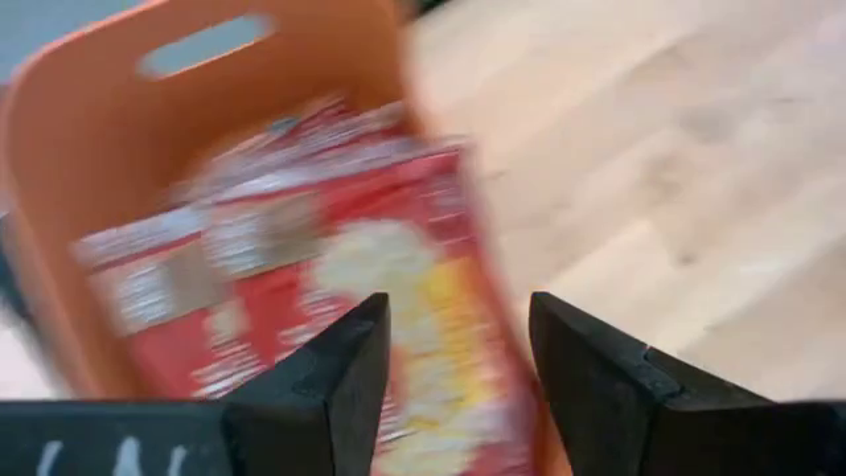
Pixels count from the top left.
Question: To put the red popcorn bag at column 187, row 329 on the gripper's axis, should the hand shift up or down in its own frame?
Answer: down

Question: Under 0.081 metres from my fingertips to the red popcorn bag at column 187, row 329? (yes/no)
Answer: no

